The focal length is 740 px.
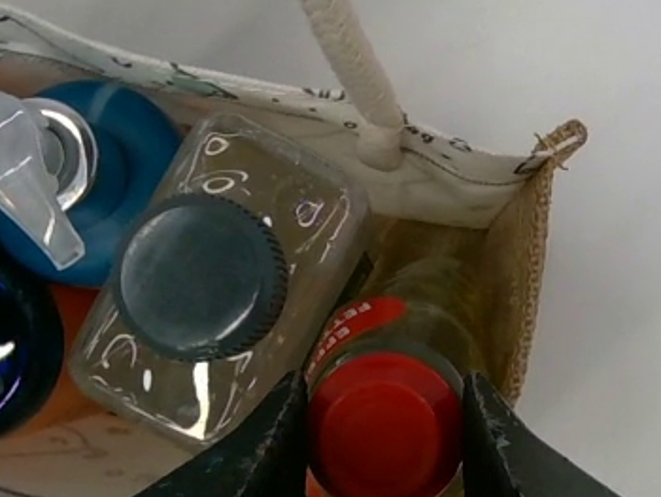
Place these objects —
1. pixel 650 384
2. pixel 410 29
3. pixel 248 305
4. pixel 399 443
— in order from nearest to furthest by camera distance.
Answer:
pixel 399 443
pixel 248 305
pixel 650 384
pixel 410 29

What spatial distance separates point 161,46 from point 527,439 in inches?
11.54

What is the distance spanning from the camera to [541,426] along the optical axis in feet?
1.033

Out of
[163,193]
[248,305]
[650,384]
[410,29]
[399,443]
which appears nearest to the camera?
[399,443]

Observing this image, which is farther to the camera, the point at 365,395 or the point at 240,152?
the point at 240,152

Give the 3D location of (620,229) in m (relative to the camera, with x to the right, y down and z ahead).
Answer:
(0.130, -0.009, 0.321)

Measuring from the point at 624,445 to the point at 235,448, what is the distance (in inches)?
10.16

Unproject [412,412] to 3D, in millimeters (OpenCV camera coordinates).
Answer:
(14, 28, 123)

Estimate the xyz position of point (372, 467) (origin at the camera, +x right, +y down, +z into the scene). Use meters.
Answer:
(0.007, 0.037, 0.123)

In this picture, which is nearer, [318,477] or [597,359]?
[318,477]

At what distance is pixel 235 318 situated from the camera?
148 millimetres

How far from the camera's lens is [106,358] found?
0.560 feet

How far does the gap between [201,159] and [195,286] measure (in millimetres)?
35

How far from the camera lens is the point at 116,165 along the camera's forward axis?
0.190 m

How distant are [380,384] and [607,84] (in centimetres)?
25.5

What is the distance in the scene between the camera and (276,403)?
0.407 ft

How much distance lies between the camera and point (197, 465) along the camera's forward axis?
9.7cm

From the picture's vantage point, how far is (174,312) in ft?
0.490

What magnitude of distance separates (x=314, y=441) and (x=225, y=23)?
0.264 metres

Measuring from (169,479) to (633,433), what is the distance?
270 millimetres

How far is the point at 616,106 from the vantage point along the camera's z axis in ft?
1.072

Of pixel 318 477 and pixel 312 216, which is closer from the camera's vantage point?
pixel 318 477

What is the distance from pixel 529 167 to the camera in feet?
0.575
